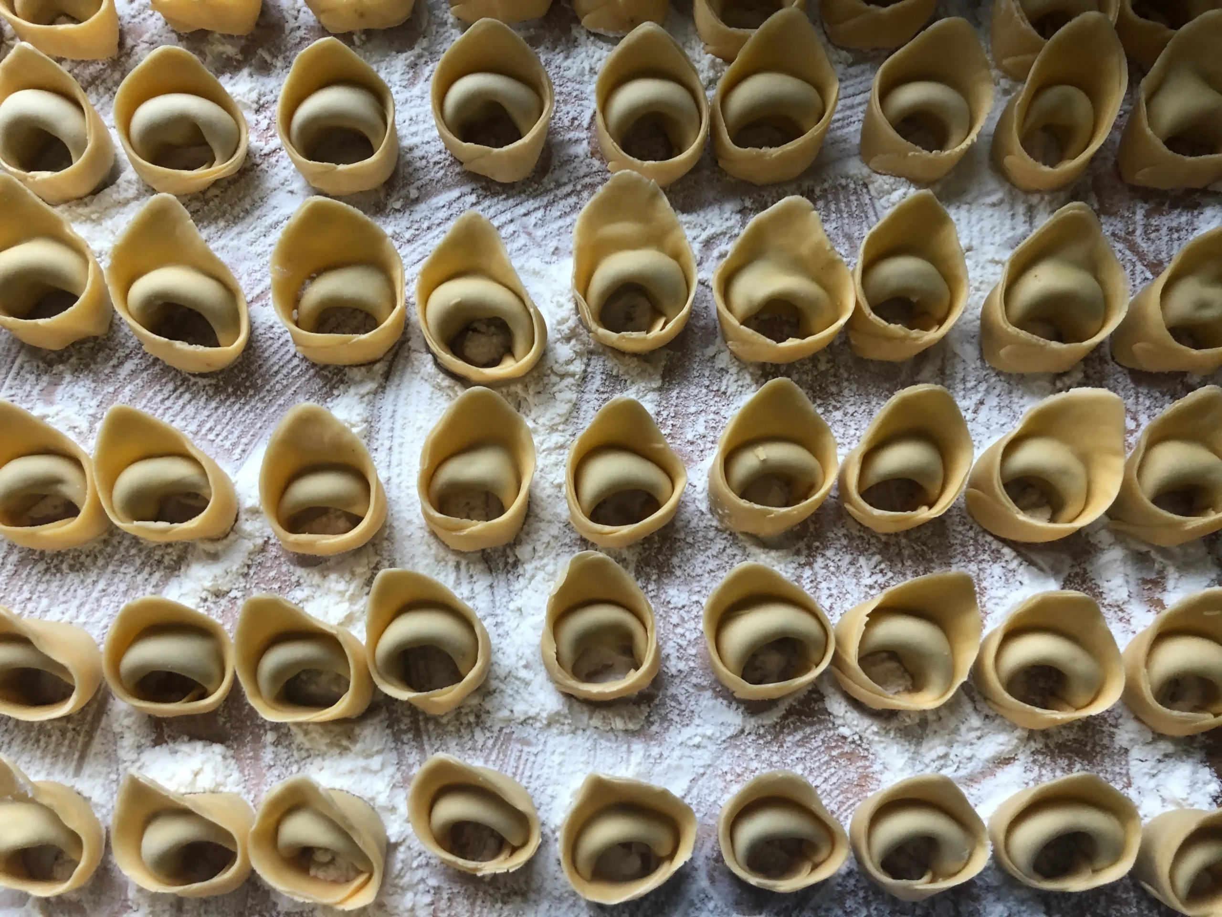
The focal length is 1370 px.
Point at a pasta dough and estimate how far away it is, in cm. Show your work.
Position in the image: (1062, 107)
Endpoints: (1019, 188), (1107, 18)
Span in the image = sqrt((1107 - 1019)^2 + (188 - 18)^2) = 191 px
Physical span ≈ 3.8 cm
Depth = focal length * physical span / span in the image = 1370 * 3.8 / 191 = 27.3 cm
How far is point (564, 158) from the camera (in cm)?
27.7
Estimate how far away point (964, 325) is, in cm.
27.0
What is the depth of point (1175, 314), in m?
0.263
